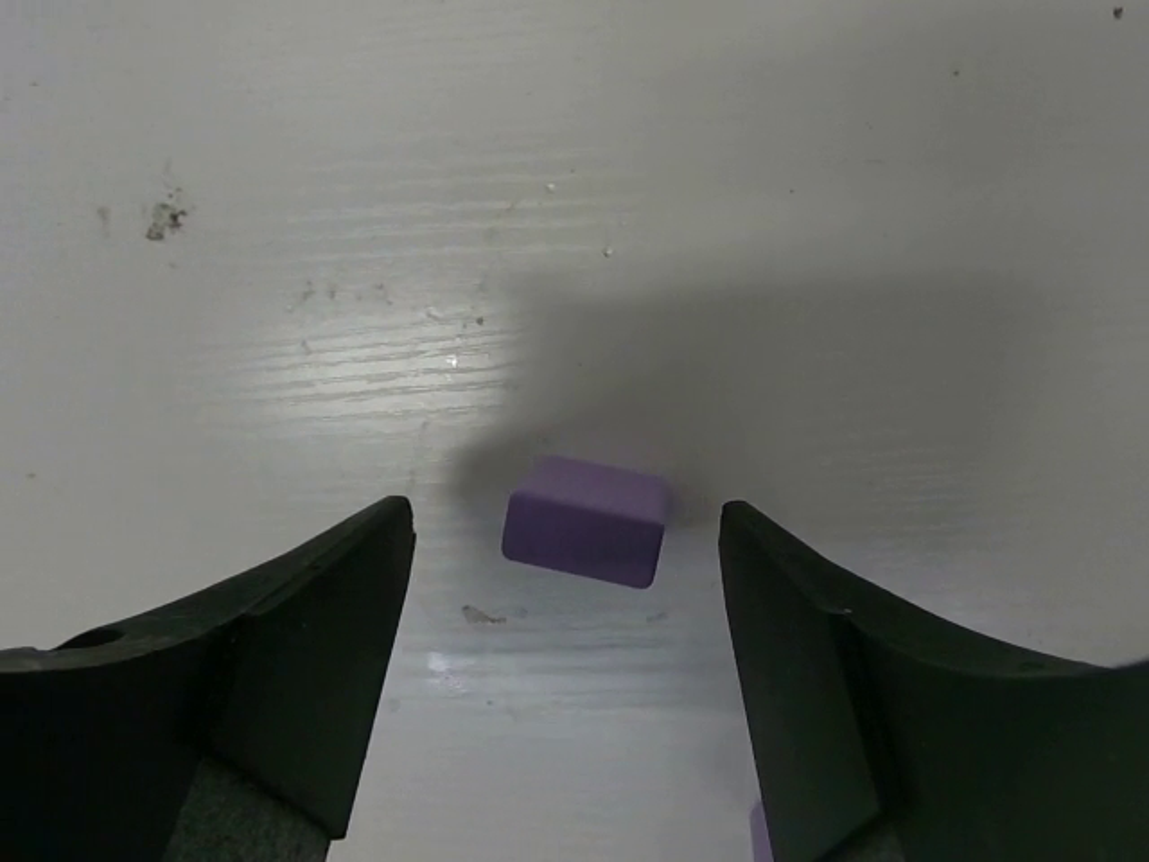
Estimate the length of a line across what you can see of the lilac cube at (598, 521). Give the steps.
Physical size: about 2.9 cm
Endpoints: (511, 502), (661, 535)
Apparent size = sqrt((661 - 511)^2 + (535 - 502)^2) = 154 px
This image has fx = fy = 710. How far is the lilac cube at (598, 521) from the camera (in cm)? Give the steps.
Distance = focal length * physical size / apparent size = 710 * 2.9 / 154 = 13.4 cm
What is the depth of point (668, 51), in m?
0.139
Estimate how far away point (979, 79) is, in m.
0.133
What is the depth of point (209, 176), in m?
0.157
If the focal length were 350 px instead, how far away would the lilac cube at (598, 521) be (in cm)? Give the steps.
Distance = focal length * physical size / apparent size = 350 * 2.9 / 154 = 6.6 cm
